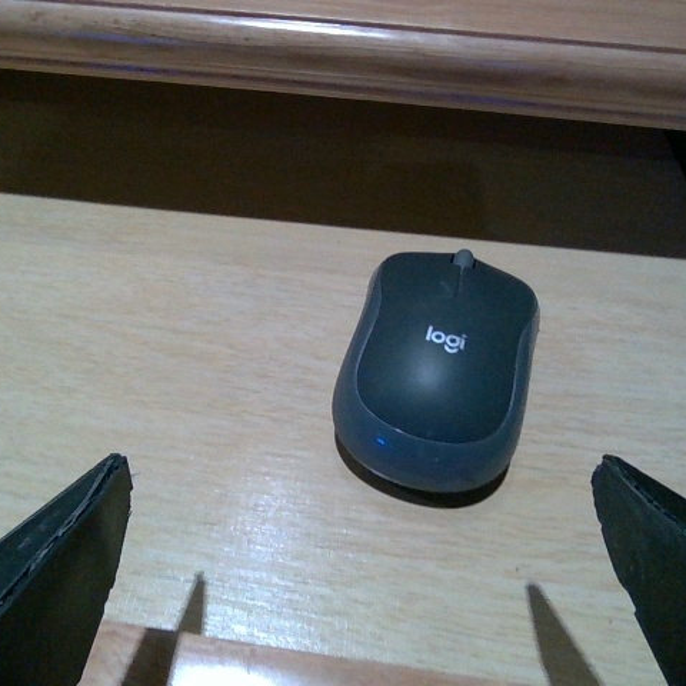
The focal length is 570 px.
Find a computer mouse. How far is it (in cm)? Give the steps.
Location: (429, 400)
Opposite edges: (347, 353), (528, 386)
Size in the image = √((528 - 347)² + (386 - 353)²) = 184 px
Physical size ≈ 5.4 cm
Depth = focal length · physical size / size in the image = 570 · 5.4 / 184 = 16.7 cm
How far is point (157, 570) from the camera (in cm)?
15.5
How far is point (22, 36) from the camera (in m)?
0.191
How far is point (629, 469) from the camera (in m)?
0.094
